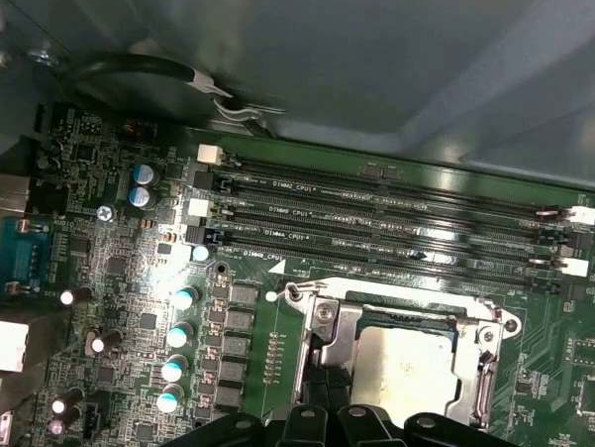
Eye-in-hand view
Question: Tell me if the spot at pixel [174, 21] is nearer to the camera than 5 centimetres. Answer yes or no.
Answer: no

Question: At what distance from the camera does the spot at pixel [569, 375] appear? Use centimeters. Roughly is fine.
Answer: 17 centimetres

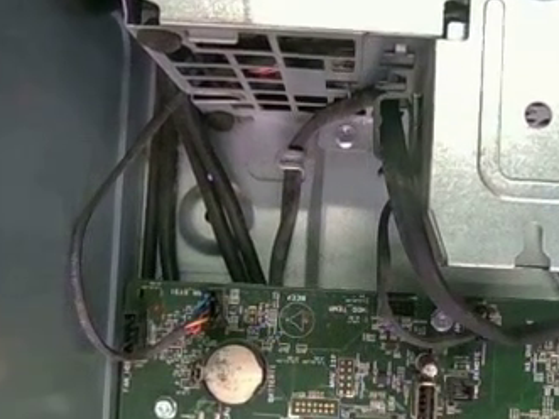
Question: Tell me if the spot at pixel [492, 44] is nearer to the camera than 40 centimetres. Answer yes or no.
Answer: yes

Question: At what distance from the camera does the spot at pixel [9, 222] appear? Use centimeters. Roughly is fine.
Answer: 17 centimetres

